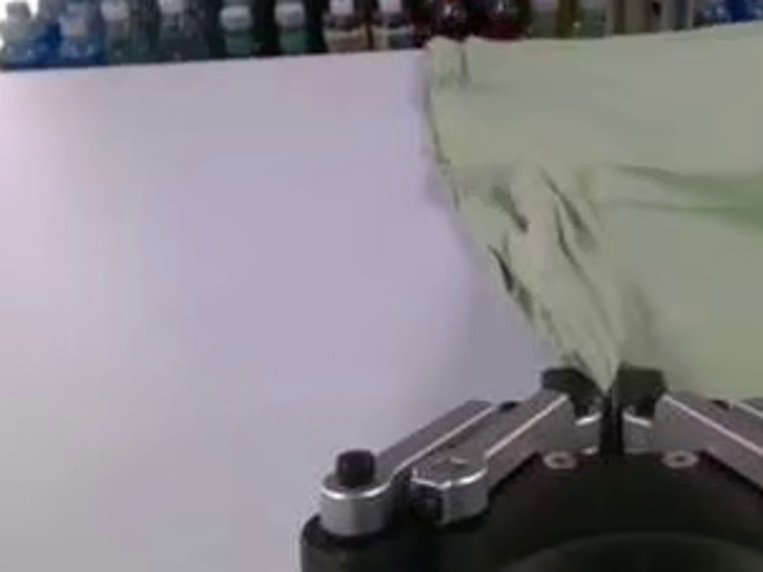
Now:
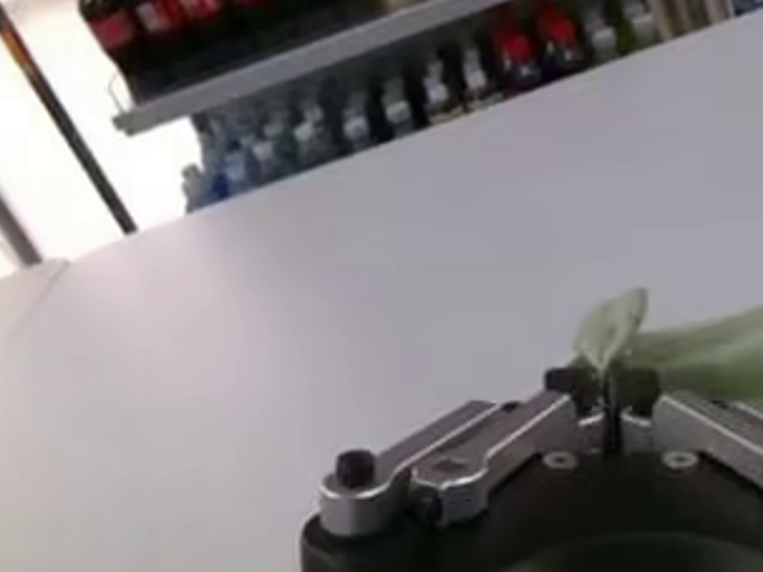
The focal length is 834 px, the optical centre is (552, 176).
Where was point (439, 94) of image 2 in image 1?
[343, 7]
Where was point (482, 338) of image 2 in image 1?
[304, 452]
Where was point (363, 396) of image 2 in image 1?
[67, 514]
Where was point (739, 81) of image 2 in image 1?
[751, 121]
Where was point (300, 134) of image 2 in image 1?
[167, 5]
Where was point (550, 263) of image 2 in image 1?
[444, 336]
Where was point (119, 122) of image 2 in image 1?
out of view
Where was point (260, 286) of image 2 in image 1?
out of view
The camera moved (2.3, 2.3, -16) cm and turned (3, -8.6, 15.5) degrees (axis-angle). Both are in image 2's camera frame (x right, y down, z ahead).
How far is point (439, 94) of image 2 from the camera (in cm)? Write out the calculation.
Match in image 1: (343, 7)
Lens distortion: small
Corrected for the turn = (343, 7) rotated by (-3, 8.6, -15.5) degrees = (442, 99)
Disparity in y = 99 - 94 = 5 px, too small to triangulate
Depth by eye ≈ 136.2 cm
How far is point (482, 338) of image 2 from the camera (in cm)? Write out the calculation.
Match in image 1: (304, 452)
Lens distortion: small
Corrected for the turn = (304, 452) rotated by (-3, 8.6, -15.5) degrees = (517, 533)
Disparity in y = 533 - 338 = 195 px
Pixels from centre = 533 - 176 = 357 px
Depth = (focal length × move down - pixels from centre × move ahead) / disparity = (834 × 2.3 - 357 × (-16)) / 195 = (1918.2 - (-5712)) / 195 = 7630.2 / 195 = 39.1 cm
